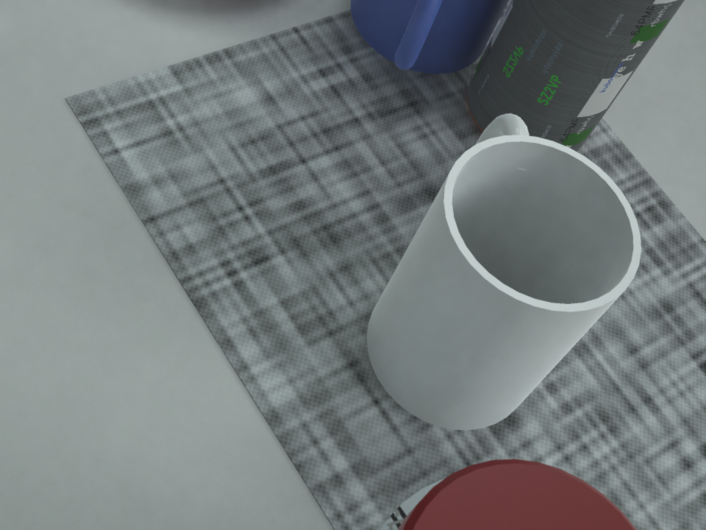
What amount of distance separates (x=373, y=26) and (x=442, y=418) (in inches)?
8.22

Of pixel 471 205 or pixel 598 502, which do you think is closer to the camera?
pixel 598 502

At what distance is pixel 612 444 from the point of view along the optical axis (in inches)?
18.23

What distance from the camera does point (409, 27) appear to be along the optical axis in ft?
1.579

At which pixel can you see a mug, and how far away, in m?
(527,241), 0.448 m

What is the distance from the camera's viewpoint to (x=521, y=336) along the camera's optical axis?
0.380 metres

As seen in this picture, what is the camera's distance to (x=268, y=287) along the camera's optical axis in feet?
1.509

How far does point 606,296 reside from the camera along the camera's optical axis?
1.224ft

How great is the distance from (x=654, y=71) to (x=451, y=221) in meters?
0.275

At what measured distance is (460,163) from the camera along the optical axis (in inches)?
15.26

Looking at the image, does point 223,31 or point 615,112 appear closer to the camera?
point 223,31

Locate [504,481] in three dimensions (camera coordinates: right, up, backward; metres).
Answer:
(0.038, -0.054, -0.273)

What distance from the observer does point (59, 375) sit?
0.417m

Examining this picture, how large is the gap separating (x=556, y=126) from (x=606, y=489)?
169mm

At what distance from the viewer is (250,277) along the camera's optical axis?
0.460 metres

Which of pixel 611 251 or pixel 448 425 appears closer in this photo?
pixel 611 251

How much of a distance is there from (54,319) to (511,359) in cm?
17.9

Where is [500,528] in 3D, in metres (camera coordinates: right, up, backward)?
(0.036, -0.064, -0.266)
